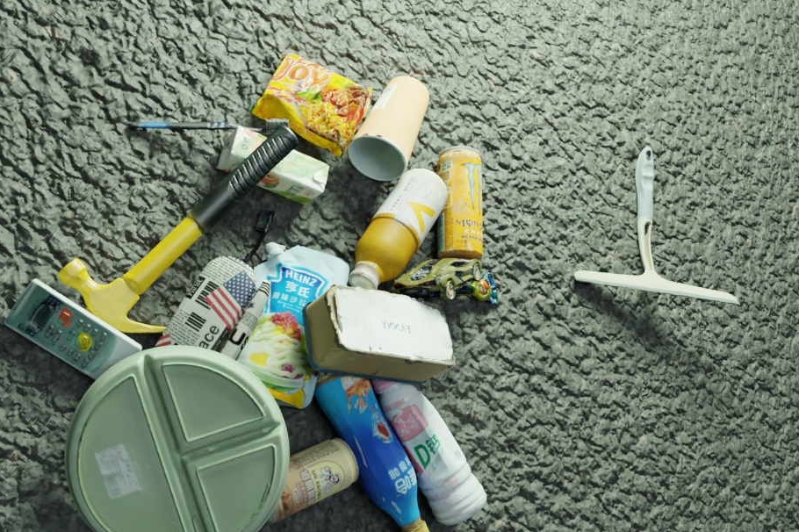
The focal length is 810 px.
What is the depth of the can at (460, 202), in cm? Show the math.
Edges: (458, 146), (460, 258)
Actual size ~ 14.7 cm
Apparent size = sqrt((460 - 458)**2 + (258 - 146)**2) = 112 px
Depth = focal length * actual size / apparent size = 810 * 14.7 / 112 = 106.3 cm
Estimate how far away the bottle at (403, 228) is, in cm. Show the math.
Edges: (434, 172), (356, 287)
Actual size ~ 17.1 cm
Apparent size = sqrt((434 - 356)**2 + (287 - 172)**2) = 139 px
Depth = focal length * actual size / apparent size = 810 * 17.1 / 139 = 99.6 cm
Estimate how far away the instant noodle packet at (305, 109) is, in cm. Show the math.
Edges: (269, 81), (359, 125)
Actual size ~ 12.3 cm
Apparent size = sqrt((359 - 269)**2 + (125 - 81)**2) = 100 px
Depth = focal length * actual size / apparent size = 810 * 12.3 / 100 = 99.6 cm
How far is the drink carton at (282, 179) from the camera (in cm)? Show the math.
Edges: (224, 145), (325, 189)
Actual size ~ 13.1 cm
Apparent size = sqrt((325 - 224)**2 + (189 - 145)**2) = 110 px
Depth = focal length * actual size / apparent size = 810 * 13.1 / 110 = 96.5 cm
